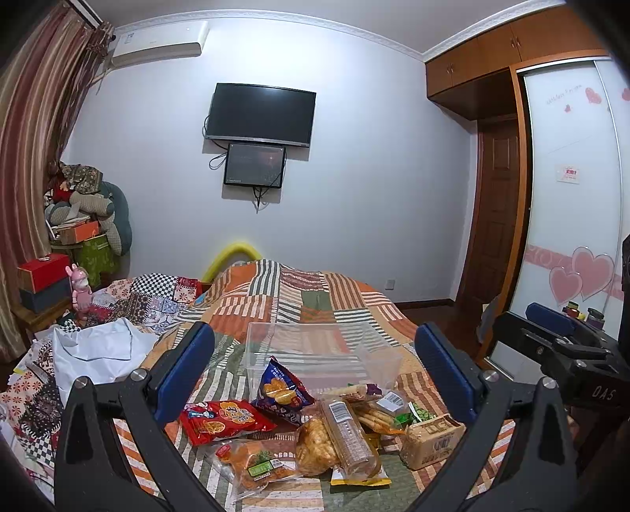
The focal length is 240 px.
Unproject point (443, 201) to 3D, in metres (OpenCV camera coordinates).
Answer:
(1.198, -0.494, 2.017)

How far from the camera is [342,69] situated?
1511 mm

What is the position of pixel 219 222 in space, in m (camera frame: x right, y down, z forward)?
(-0.673, -0.222, 1.598)

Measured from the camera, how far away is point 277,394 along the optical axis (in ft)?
0.884

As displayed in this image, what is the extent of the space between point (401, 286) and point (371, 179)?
1.008m

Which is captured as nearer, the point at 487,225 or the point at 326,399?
the point at 326,399

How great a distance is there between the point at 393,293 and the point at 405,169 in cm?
110.2

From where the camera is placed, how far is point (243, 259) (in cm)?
167.7

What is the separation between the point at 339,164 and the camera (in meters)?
1.707

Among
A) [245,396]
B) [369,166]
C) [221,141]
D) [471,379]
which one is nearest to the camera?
[471,379]

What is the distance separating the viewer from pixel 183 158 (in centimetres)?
141.7

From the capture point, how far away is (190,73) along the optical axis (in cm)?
124.4

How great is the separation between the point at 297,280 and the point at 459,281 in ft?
6.672

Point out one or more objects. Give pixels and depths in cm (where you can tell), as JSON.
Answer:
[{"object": "air conditioner", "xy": [158, 43]}, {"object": "smaller screen", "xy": [255, 165], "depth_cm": 149.0}, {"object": "brown door", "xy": [491, 220], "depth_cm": 180.2}, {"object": "dark television", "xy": [260, 114], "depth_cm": 141.0}, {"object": "wooden wardrobe", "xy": [508, 51]}]

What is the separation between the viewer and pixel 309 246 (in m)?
1.809

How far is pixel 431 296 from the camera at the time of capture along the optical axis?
7.453 feet

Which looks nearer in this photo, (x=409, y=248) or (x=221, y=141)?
(x=221, y=141)

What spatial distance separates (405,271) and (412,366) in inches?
69.95
